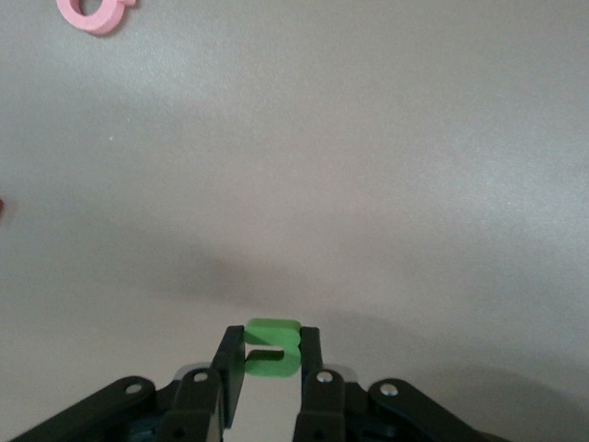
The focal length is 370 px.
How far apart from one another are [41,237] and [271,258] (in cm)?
14.1

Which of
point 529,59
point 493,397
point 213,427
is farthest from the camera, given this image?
point 493,397

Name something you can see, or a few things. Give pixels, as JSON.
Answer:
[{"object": "green letter", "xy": [272, 348]}]

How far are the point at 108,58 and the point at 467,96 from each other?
0.638 feet

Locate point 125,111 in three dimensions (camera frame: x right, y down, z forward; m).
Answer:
(-0.095, -0.061, 0.209)

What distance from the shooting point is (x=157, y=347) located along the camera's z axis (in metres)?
0.232

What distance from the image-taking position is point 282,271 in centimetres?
21.7

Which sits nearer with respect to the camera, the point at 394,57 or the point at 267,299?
the point at 394,57

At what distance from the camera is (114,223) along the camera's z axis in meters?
0.220

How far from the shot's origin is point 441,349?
0.715 feet

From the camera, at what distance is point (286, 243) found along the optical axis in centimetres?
21.4

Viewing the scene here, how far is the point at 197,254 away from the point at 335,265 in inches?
3.20

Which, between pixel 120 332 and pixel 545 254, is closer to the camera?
pixel 545 254

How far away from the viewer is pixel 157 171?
21.3 centimetres

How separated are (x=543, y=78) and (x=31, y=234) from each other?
0.301 meters

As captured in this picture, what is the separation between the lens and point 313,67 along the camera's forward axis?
19.7 centimetres

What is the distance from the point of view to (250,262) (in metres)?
0.218

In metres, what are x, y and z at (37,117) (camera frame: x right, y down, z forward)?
(-0.148, -0.060, 0.213)
